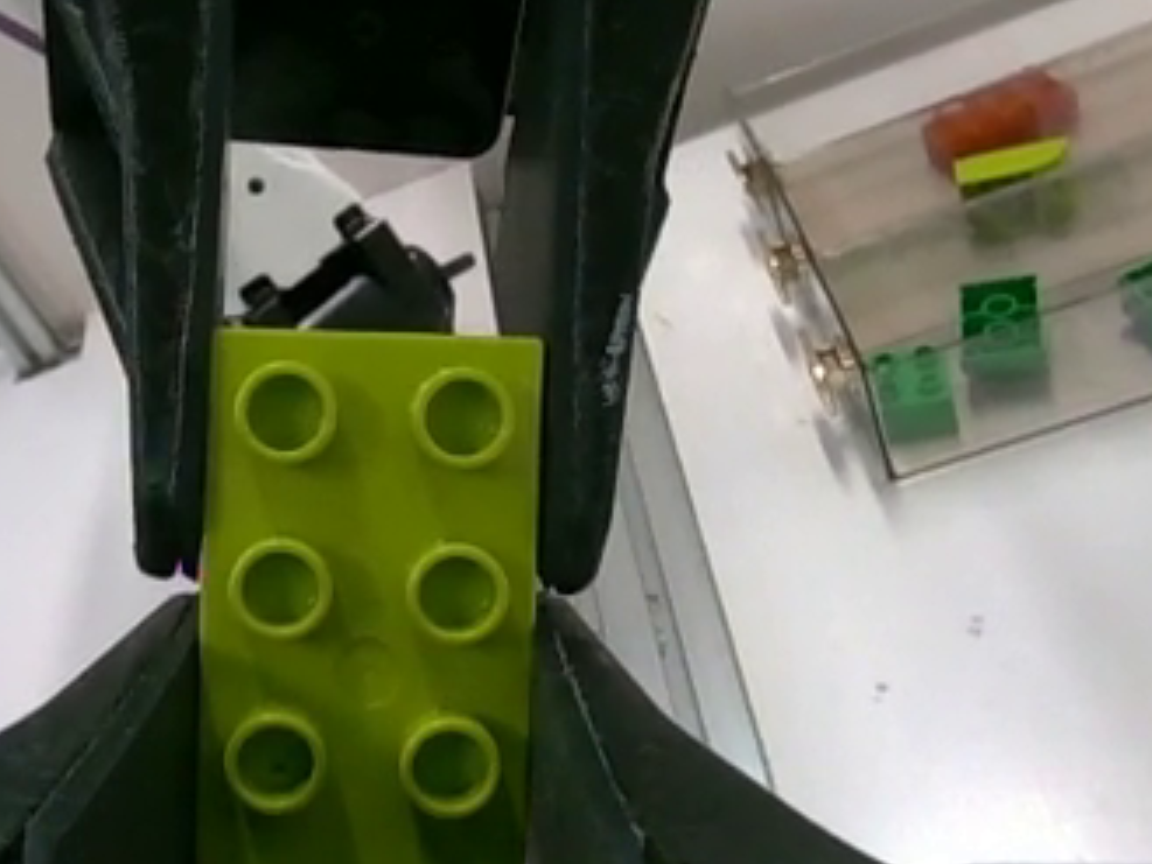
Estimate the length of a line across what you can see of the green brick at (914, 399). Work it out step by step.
True size ≈ 3.6 cm
Edge pixels: (905, 352), (922, 438)
Size in the image = √((922 − 905)² + (438 − 352)²) = 88 px
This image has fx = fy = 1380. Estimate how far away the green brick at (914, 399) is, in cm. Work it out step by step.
Depth = focal length × true size ÷ size in the image = 1380 × 3.6 ÷ 88 = 56.5 cm
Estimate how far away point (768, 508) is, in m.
0.561
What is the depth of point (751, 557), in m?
0.546
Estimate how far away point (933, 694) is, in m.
0.469
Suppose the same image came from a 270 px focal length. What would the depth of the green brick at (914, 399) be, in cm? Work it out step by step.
Depth = focal length × true size ÷ size in the image = 270 × 3.6 ÷ 88 = 11.0 cm
